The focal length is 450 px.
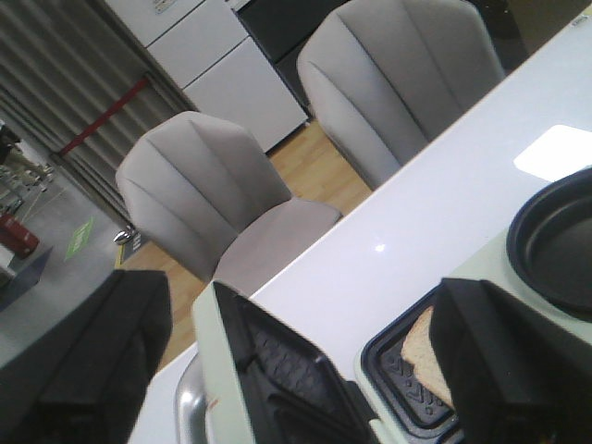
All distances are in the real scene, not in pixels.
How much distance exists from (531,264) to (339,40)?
0.916 meters

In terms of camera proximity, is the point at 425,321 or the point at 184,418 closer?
the point at 184,418

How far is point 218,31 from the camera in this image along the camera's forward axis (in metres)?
2.898

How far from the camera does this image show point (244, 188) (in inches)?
63.15

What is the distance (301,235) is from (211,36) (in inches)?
77.58

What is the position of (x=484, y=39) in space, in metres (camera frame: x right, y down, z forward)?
(0.453, -0.392, 1.106)

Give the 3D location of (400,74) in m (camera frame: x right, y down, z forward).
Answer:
(0.275, -0.338, 1.213)

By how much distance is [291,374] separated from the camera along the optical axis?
14.01 inches

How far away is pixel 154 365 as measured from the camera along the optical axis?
97mm

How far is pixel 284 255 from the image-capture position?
1.374 meters

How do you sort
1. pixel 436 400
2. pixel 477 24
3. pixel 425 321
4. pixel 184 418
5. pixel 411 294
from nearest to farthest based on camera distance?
pixel 184 418
pixel 436 400
pixel 425 321
pixel 411 294
pixel 477 24

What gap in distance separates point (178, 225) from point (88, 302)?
1454mm

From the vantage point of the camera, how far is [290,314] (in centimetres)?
67.8

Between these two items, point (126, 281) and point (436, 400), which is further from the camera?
point (436, 400)

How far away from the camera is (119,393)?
7.7cm

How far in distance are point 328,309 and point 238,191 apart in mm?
1021

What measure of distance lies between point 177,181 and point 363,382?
123.0 cm

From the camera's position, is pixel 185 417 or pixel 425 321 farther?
pixel 425 321

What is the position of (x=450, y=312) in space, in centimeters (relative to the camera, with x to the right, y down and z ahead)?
(3.3, 2.4, 9.8)

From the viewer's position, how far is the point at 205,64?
2.962 m

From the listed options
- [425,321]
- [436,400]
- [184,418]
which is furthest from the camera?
[425,321]

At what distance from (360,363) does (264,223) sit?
1165 millimetres

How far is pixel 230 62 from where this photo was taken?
299.7 centimetres
